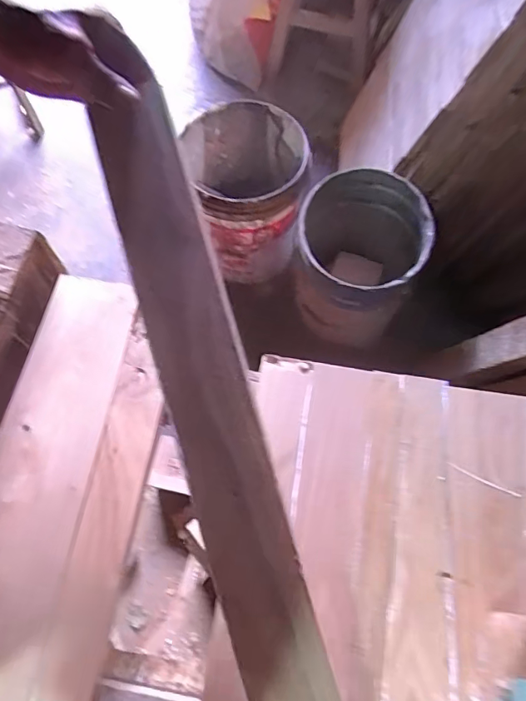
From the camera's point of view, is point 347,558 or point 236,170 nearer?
point 347,558

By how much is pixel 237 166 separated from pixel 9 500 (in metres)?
1.117

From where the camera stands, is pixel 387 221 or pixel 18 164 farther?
pixel 18 164

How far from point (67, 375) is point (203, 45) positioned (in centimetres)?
187.6

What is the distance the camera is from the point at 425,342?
138.3cm

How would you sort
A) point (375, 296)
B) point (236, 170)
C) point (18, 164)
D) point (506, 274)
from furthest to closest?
1. point (18, 164)
2. point (236, 170)
3. point (506, 274)
4. point (375, 296)

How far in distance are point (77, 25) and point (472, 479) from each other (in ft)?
1.792

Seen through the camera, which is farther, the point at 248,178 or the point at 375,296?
the point at 248,178

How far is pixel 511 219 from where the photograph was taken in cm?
108.5

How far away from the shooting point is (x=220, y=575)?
375 millimetres

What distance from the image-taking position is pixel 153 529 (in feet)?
3.809

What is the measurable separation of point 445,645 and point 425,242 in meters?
0.778

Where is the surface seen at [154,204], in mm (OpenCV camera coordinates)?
(-93, -124, 405)

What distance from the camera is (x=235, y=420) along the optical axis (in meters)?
0.388

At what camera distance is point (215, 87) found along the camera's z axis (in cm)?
191.1

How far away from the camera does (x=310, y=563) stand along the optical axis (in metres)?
0.459

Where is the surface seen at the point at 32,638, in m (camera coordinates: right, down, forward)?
(-0.211, 0.263, 0.433)

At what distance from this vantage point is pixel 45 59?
38.1cm

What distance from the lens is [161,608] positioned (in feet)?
3.512

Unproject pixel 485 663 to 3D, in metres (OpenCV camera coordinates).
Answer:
(0.198, 0.278, 0.423)

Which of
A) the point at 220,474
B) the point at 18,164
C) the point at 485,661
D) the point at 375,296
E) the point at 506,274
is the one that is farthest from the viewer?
the point at 18,164

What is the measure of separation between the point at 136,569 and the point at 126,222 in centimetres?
95.5

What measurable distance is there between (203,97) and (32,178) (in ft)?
2.337
